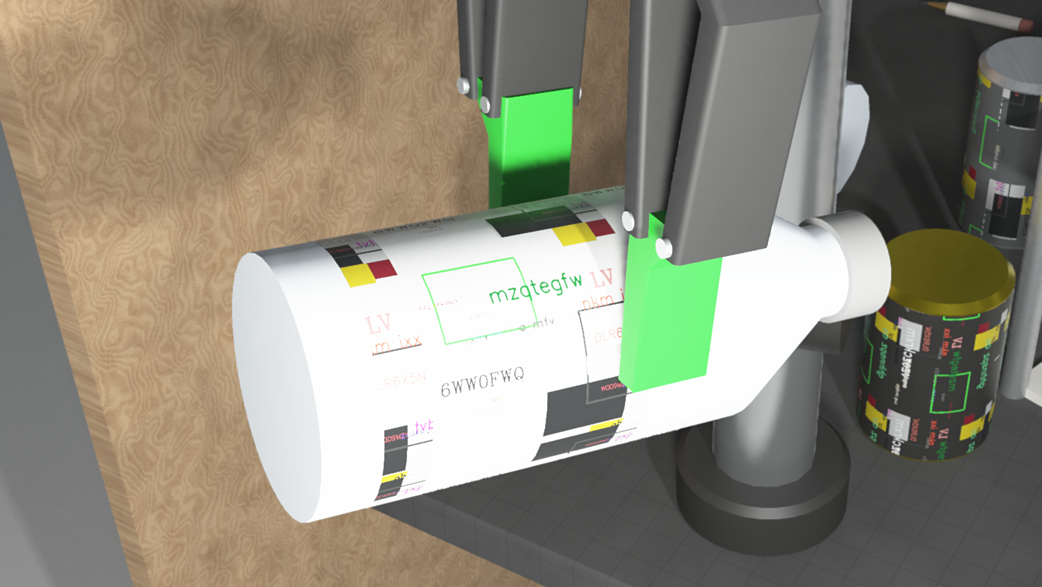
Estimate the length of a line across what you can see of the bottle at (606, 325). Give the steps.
True span ≈ 17.9 cm
Edges: (242, 394), (890, 273)
Apparent span = √((890 - 242)² + (394 - 273)²) = 659 px
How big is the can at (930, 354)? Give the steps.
True span ≈ 12.7 cm
Edges: (912, 460), (952, 230)
Apparent span = √((952 - 912)² + (460 - 230)²) = 233 px
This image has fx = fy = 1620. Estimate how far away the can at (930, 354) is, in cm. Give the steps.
Distance = focal length × true span / apparent span = 1620 × 12.7 / 233 = 88.3 cm
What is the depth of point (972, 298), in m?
0.826
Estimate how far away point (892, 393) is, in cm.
86.7
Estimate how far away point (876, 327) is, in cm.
85.8
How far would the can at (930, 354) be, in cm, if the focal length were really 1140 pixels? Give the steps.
Distance = focal length × true span / apparent span = 1140 × 12.7 / 233 = 62.1 cm
